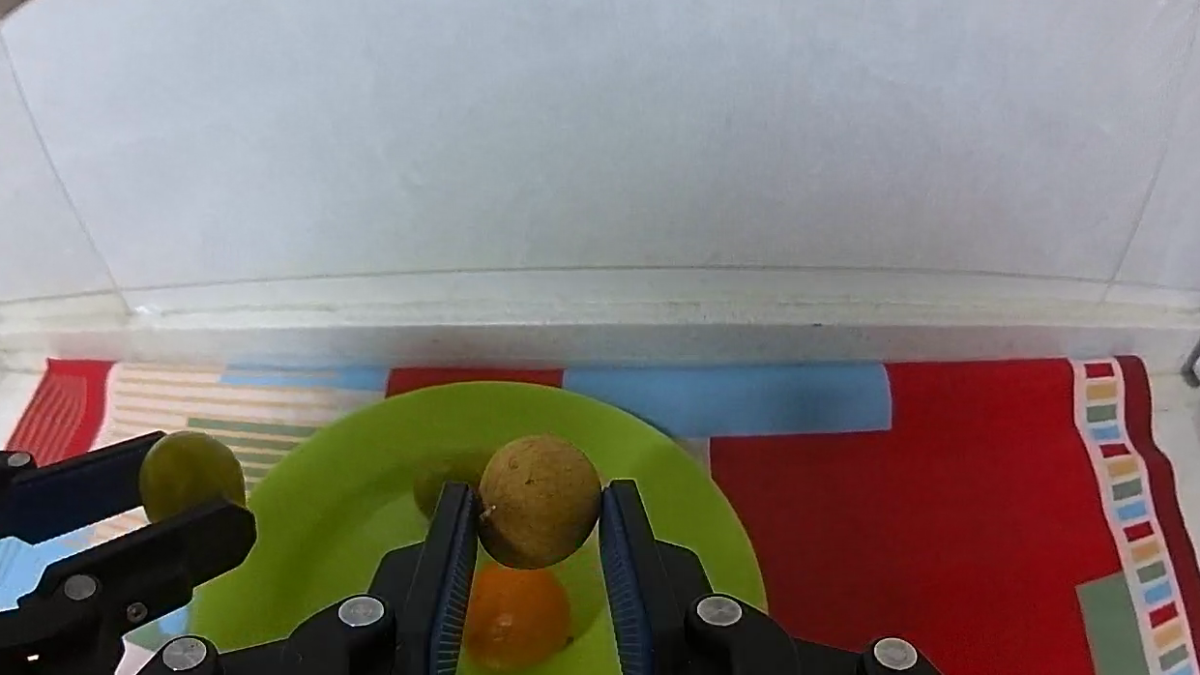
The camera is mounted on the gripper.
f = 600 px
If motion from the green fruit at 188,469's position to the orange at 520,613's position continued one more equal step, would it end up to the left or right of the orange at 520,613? right
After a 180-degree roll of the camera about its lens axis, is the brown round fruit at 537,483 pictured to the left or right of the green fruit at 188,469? left
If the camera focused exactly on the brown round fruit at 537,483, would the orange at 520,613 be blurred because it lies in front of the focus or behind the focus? behind the focus
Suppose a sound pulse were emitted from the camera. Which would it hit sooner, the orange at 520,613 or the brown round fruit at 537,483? the brown round fruit
